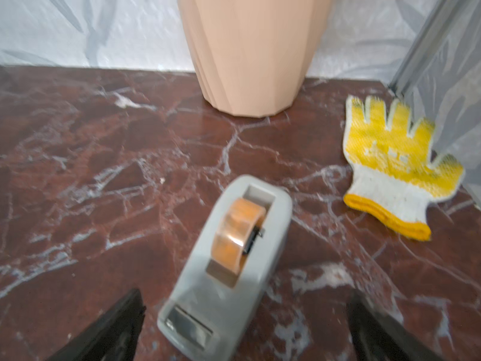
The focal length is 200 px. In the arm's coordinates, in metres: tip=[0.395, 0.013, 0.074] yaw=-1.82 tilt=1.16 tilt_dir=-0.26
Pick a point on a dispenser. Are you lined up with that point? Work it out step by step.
Dispenser: pixel (226, 272)
Spot straight below the gripper: (242, 313)
Offset right in the image: about -0.011 m
Offset up in the image: about 0.021 m
Image right, in the arm's axes = (cos(yaw), sin(yaw)) = (cos(-1.82), sin(-1.82)) = (-0.247, -0.969)
Image up, in the arm's axes = (-sin(yaw), cos(yaw)) = (0.969, -0.247)
Move = offset right * image right + offset up * image up = -0.011 * (-0.247, -0.969) + 0.021 * (0.969, -0.247) = (0.023, 0.005) m
Target = tip + move = (0.395, 0.013) + (0.023, 0.005) = (0.418, 0.018) m
Distance to move = sqrt(0.023^2 + 0.005^2) = 0.024 m
Lined up (within 0.02 m)? 0.024 >= 0.02, so no
